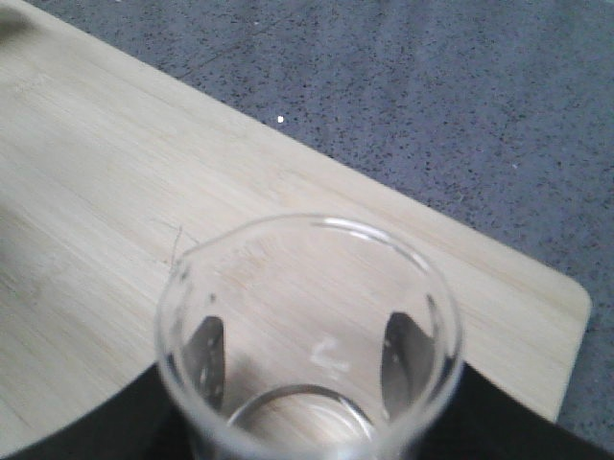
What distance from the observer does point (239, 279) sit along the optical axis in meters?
0.175

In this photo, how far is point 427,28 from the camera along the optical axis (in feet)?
1.106

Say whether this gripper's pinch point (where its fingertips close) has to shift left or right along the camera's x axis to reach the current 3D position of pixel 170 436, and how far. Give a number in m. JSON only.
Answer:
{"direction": "left", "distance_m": 0.023}

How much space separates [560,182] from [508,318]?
110 mm

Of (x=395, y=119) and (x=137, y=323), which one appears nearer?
(x=137, y=323)

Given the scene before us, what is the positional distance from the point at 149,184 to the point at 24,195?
44mm

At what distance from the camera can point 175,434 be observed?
0.078 meters

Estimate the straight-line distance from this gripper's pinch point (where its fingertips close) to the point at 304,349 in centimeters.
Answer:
4.4

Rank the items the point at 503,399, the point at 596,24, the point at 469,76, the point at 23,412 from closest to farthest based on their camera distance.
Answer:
the point at 503,399
the point at 23,412
the point at 469,76
the point at 596,24

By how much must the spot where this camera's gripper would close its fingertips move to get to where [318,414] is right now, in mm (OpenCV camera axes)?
(2, 22, 13)

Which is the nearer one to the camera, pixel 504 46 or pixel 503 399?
pixel 503 399

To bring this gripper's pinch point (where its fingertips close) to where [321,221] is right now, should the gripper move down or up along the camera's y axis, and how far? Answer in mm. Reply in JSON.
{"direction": "up", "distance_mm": 31}

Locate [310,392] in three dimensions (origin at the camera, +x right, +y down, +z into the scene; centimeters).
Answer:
(0.0, 5.0, 13.7)

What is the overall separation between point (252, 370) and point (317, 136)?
13.6cm

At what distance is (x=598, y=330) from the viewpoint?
0.179 meters

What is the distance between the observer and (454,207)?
217mm

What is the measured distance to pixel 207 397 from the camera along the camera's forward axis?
10.1 centimetres

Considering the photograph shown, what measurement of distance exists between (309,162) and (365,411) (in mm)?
104

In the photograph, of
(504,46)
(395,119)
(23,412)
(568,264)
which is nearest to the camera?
(23,412)

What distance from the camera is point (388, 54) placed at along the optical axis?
0.308 metres

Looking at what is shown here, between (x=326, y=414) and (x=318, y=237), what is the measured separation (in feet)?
0.275

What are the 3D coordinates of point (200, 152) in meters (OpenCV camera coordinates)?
(-0.046, -0.029, 0.199)

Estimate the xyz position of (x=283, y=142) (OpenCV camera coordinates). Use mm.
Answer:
(-12, -34, 208)

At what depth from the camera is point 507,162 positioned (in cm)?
24.3

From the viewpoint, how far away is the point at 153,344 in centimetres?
14.0

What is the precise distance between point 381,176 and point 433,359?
0.145 metres
